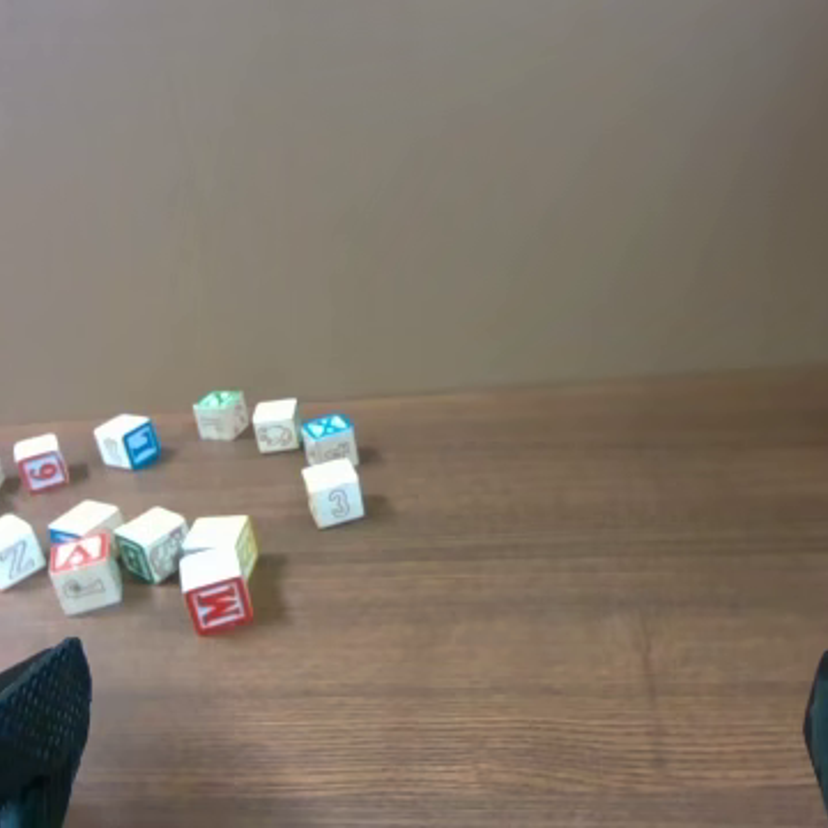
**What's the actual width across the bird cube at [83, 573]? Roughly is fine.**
33 mm

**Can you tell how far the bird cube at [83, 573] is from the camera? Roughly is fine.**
403 mm

